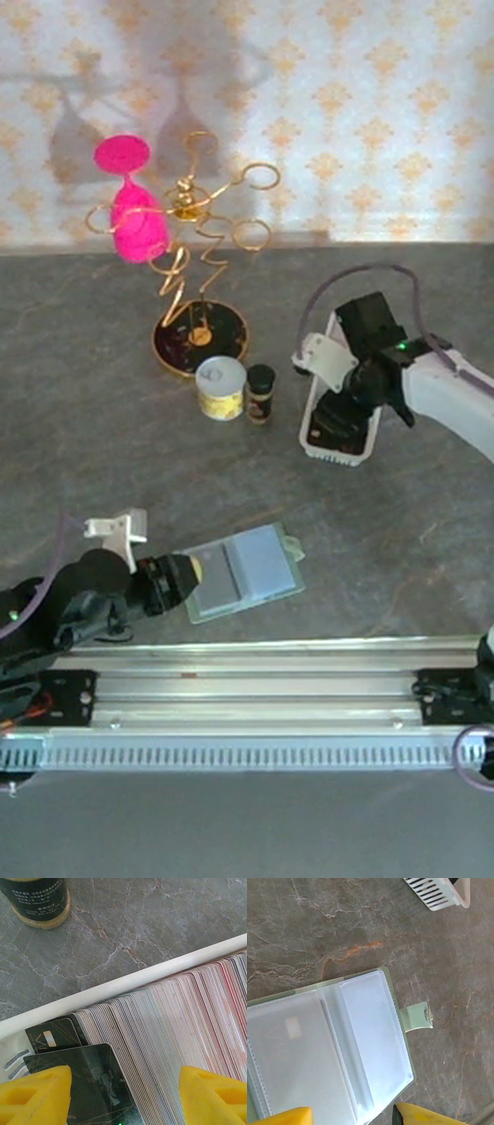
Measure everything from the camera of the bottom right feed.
(1) What is the remaining forward travel for the fingers to reach the card holder at pixel 318,1052? (in inches)
Solution: approximately 2.4 inches
(2) On which side, left or right, of the fingers is the card holder at pixel 318,1052?
Solution: left
